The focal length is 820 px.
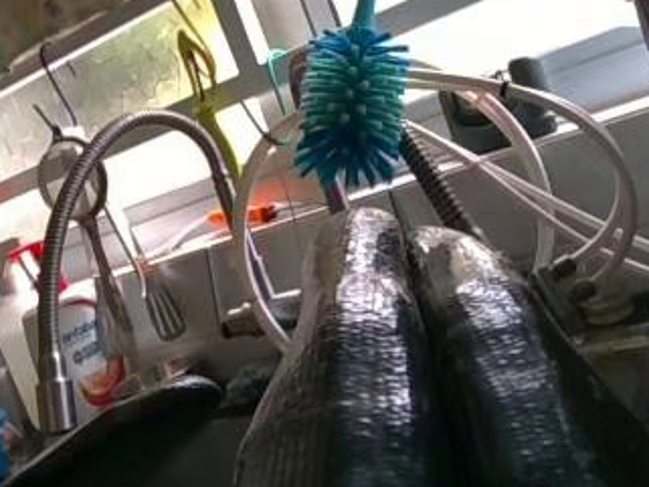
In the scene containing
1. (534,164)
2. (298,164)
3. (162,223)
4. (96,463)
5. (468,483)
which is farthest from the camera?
(162,223)

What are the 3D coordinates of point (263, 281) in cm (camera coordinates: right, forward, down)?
(-5.1, 66.4, 3.1)

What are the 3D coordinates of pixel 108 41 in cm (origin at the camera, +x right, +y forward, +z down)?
(-21.3, 76.9, -19.9)

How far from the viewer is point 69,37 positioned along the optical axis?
2.514ft

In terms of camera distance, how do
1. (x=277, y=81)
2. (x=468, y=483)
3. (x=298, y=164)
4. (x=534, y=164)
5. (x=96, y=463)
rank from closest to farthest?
(x=468, y=483) < (x=96, y=463) < (x=298, y=164) < (x=534, y=164) < (x=277, y=81)

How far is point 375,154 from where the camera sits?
43.1 cm

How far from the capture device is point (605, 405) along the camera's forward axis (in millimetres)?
65

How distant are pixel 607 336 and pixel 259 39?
0.38 m

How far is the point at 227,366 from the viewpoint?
29.58 inches

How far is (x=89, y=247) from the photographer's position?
0.79m

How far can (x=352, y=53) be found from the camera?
43.5 centimetres

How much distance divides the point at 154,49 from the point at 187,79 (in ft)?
0.16

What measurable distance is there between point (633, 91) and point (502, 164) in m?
0.11

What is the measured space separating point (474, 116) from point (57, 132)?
411 mm

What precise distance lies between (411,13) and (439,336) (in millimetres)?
577

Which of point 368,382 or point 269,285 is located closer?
point 368,382

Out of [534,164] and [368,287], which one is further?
[534,164]

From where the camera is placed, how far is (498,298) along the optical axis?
75 millimetres

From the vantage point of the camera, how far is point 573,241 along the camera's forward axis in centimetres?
50.3

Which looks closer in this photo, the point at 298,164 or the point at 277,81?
the point at 298,164

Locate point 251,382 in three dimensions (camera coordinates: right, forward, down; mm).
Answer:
(-63, 687, 118)

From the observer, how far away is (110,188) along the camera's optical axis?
776 mm

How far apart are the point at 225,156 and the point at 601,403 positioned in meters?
0.63
